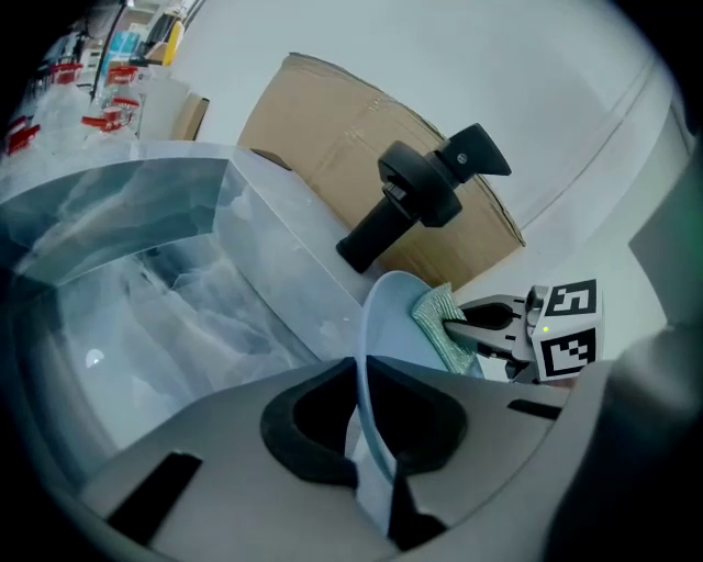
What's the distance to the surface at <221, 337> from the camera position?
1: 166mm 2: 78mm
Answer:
1
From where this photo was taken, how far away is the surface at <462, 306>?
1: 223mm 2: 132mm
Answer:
1
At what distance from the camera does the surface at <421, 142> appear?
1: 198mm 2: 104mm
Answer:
1
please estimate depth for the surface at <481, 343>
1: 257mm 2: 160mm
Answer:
2
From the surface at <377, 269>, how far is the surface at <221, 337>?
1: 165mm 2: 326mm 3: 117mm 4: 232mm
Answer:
4
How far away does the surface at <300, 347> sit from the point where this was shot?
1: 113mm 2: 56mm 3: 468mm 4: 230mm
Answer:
4
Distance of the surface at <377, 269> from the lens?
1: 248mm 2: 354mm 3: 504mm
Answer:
1
